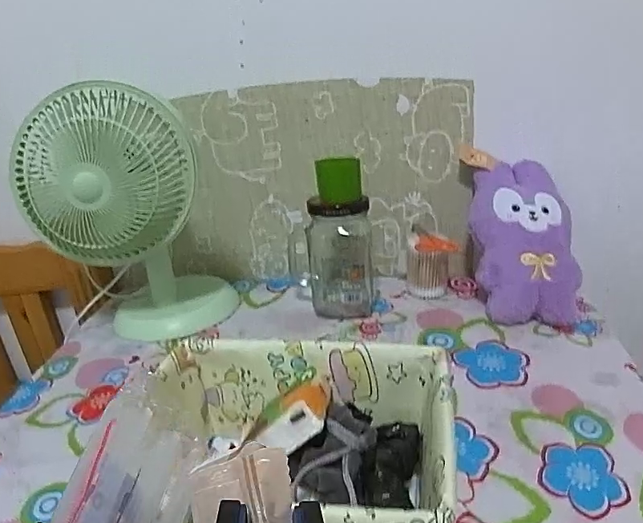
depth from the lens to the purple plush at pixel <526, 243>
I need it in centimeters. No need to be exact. 56 centimeters
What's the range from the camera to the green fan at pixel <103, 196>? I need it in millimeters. 474 millimeters
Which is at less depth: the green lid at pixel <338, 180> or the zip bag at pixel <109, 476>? the zip bag
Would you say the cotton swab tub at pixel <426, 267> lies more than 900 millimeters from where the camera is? no
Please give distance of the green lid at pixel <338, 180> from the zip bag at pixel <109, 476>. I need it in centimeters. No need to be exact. 46 centimeters
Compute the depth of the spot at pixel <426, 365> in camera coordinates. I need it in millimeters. 328 millimeters
